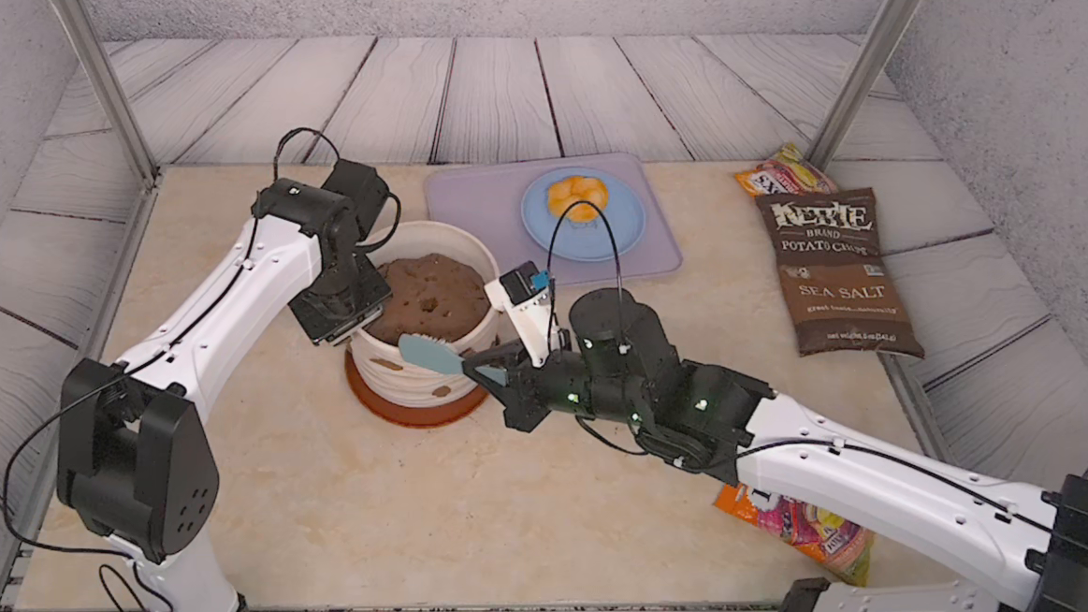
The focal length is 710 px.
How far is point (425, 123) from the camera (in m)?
1.21
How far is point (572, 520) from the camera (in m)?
0.85
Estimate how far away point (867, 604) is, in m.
0.59
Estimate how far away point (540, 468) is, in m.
0.89
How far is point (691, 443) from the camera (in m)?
0.55
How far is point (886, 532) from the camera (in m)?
0.48
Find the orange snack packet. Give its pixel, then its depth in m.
(786, 173), 1.173 m
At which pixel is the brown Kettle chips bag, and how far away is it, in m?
(839, 298), 1.028 m
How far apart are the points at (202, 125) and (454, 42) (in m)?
0.46
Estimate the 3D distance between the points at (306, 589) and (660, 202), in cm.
78.0
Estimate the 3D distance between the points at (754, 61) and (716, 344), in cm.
45.0
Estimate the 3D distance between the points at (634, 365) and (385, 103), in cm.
71.7
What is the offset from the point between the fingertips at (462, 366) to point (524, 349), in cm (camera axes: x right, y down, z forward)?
5.5, -3.2, -7.8
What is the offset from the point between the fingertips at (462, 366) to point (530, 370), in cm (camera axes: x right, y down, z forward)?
6.1, -1.4, -8.4
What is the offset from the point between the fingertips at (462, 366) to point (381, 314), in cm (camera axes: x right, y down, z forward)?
-8.8, -4.8, 4.4
